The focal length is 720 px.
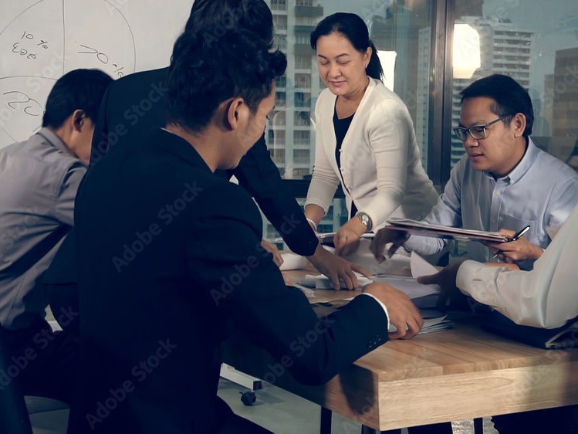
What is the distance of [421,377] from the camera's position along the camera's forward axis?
116cm

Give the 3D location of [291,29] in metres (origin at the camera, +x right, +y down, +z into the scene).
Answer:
(0.01, -1.10, 4.26)

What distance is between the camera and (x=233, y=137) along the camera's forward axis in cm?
118

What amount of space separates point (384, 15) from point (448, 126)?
785mm

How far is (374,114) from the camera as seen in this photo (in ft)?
9.28

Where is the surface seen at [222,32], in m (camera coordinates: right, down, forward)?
(-0.11, -0.30, 1.18)

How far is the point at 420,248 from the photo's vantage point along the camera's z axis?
2.39 m

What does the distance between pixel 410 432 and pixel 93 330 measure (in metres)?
1.07

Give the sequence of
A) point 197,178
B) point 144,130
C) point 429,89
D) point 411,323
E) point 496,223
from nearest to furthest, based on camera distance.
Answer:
point 197,178 → point 411,323 → point 144,130 → point 496,223 → point 429,89

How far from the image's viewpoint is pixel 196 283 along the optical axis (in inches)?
40.7

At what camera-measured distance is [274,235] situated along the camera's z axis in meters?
4.33

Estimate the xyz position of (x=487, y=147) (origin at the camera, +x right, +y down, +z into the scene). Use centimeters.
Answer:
(61, -21, 218)

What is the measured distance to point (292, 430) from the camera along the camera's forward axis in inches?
120

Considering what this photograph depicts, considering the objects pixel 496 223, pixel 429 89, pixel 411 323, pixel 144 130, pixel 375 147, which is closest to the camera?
pixel 411 323

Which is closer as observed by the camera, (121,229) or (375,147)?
(121,229)

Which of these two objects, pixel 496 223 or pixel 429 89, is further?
pixel 429 89

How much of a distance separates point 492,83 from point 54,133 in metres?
1.32

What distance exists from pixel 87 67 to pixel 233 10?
6.36 ft

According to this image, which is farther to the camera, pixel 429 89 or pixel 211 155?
pixel 429 89

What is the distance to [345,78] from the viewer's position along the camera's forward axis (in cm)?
285

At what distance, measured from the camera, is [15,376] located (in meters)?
0.99

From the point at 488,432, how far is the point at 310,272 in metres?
1.23

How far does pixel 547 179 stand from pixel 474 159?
0.76 feet
